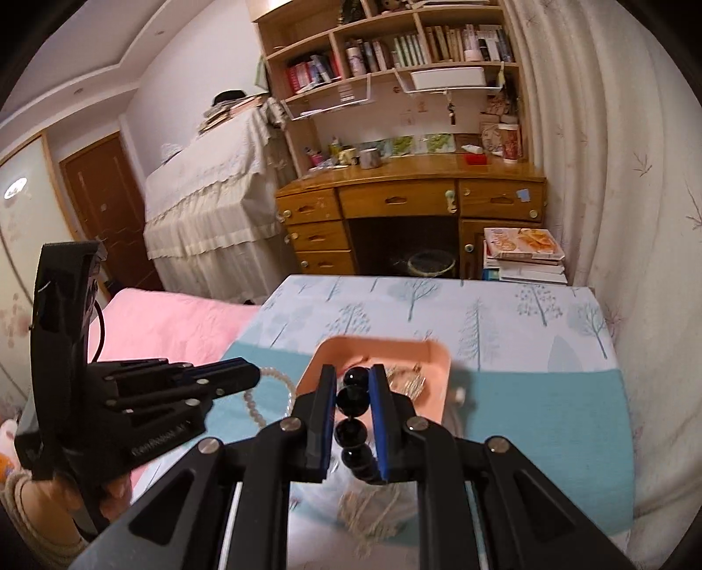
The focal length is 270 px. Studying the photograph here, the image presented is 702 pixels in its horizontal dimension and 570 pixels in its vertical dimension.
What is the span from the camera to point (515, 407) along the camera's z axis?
0.26 metres

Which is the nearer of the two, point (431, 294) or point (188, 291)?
point (431, 294)

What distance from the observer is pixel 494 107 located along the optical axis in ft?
2.93

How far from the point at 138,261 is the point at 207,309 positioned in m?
2.70

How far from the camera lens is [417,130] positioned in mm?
1210

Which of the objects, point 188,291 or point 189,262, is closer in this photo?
point 189,262

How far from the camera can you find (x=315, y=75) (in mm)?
1010

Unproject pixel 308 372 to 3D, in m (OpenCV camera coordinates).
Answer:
(-0.057, 0.090, 0.336)

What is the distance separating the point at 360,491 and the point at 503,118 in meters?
1.45

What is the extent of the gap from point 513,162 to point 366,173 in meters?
0.65

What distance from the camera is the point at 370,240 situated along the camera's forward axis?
4.450 ft

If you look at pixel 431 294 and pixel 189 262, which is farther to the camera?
pixel 189 262

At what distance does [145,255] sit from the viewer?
2.55 meters

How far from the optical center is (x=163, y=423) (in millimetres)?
91

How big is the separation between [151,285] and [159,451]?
352.3 cm

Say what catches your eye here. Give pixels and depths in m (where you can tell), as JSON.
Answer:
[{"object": "tray", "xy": [435, 355], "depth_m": 0.331}, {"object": "black bead bracelet", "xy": [352, 397]}]

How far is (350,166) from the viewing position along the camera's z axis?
4.198 feet

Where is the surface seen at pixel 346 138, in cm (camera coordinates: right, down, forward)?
(-3.4, -96.4, 136.8)
